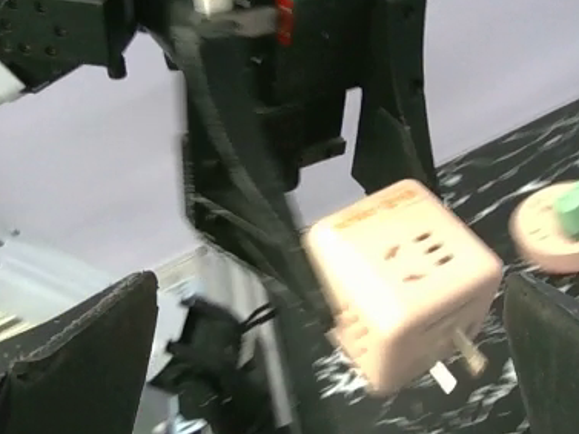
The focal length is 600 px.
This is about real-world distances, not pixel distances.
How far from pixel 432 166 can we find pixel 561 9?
1.986 feet

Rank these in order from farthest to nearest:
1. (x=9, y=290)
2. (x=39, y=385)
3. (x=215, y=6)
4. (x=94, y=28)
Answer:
(x=9, y=290) → (x=94, y=28) → (x=215, y=6) → (x=39, y=385)

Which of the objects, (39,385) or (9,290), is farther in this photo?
(9,290)

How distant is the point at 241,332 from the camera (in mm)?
560

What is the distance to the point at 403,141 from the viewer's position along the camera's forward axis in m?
0.262

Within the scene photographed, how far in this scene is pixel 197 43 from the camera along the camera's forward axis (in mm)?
212

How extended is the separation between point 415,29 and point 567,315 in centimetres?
17.6

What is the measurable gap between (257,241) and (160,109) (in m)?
0.534

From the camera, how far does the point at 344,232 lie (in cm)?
22.7

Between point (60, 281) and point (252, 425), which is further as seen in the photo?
point (252, 425)

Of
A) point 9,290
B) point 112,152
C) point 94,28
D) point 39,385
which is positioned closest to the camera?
point 39,385

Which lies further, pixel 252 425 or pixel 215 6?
pixel 252 425

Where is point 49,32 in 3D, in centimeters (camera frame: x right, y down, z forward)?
(-11.9, -9.2, 30.6)

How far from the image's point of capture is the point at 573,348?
0.103 metres

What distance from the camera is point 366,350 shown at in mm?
223

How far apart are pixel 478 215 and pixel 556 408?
0.591 m

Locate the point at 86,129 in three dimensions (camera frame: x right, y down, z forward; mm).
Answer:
(-244, -106, 746)

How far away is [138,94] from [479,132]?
0.438 m

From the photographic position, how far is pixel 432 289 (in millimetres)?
211

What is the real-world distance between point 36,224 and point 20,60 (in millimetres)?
531

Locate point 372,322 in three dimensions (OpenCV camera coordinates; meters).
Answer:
(0.029, 0.037, 0.209)

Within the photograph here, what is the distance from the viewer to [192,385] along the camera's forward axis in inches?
20.80

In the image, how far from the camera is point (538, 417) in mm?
122
